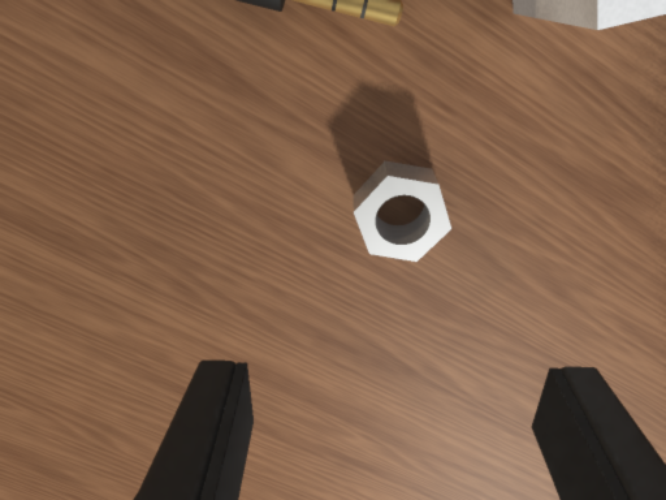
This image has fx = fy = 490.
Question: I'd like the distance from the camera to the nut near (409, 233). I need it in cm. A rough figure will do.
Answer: Around 15 cm.

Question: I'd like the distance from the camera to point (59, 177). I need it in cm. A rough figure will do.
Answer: Around 16 cm.

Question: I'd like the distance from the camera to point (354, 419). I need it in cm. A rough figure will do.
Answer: Around 20 cm.

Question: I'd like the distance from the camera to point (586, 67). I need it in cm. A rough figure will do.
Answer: Around 14 cm.

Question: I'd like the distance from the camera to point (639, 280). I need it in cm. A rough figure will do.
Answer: Around 17 cm.

